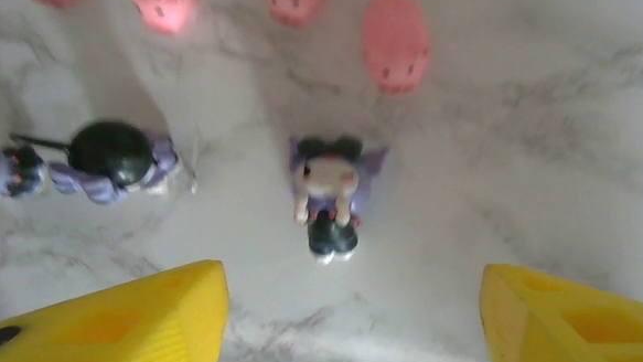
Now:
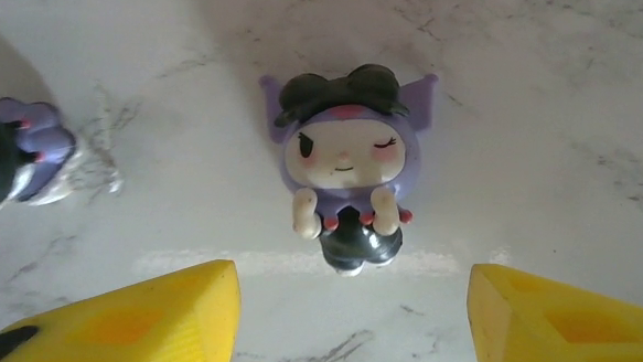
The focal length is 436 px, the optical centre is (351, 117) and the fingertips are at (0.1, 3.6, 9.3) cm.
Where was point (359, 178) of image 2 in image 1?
[332, 190]
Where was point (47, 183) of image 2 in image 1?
[158, 182]
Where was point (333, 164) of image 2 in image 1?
[319, 181]
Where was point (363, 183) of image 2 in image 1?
[334, 195]
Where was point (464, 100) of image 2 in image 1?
[404, 165]
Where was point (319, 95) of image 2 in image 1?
[318, 147]
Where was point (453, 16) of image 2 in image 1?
[403, 116]
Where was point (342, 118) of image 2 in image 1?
[328, 158]
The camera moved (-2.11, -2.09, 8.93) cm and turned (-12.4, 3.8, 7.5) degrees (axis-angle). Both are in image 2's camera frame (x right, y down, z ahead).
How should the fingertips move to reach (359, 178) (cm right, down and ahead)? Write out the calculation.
In image 1: (332, 190)
Lens distortion: small
With the camera's turn undone = (332, 190) rotated by (12.4, -3.8, -7.5) degrees = (307, 99)
Shift in y = 99 - 178 = -79 px
Pixels from centre = 99 - 117 = -18 px
Depth = (focal length × move down - pixels from centre × move ahead) / shift = (436 × (-2.09) - (-18) × 8.93) / (-79) = (-911.24 - (-160.74)) / (-79) = -750.5 / (-79) = 9.5 cm
Right of the camera = (x - centre x) × depth / focal length = (359 - 351) × 9.5 / 436 = 0.2 cm
Down from the camera = (y - centre y) × depth / focal length = (178 - 117) × 9.5 / 436 = 1.3 cm
From the fingertips = (right, down, depth) - fingertips = (0.2, 1.3, 9.5) - (0.1, 3.6, 9.3) = (0.1, -2.3, 0.2) cm
Between the fingers? no
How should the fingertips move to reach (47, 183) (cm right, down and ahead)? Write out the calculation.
In image 1: (158, 182)
Lens distortion: small
With the camera's turn undone = (158, 182) rotated by (12.4, -3.8, -7.5) degrees = (130, 115)
Shift in x = 130 - 47 = 83 px
Pixels from centre = 130 - 351 = -221 px
Depth = (focal length × move right - pixels from centre × move ahead) / shift = (436 × (-2.11) - (-221) × 8.93) / 83 = (-919.96 - (-1973.53)) / 83 = 1053.57 / 83 = 12.7 cm
Right of the camera ≈ -9.0 cm
Down from the camera ≈ 2.0 cm
From the fingertips = (right, down, depth) - fingertips = (-9.0, 2.0, 12.7) - (0.1, 3.6, 9.3) = (-9.1, -1.6, 3.4) cm
Between the fingers? no
